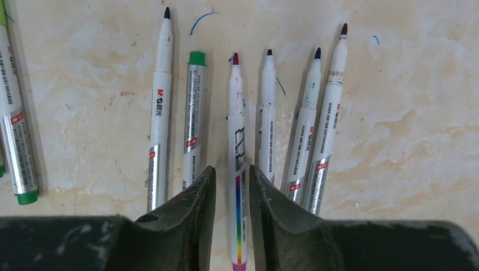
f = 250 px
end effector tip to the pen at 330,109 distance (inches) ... 2.7
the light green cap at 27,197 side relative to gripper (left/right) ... left
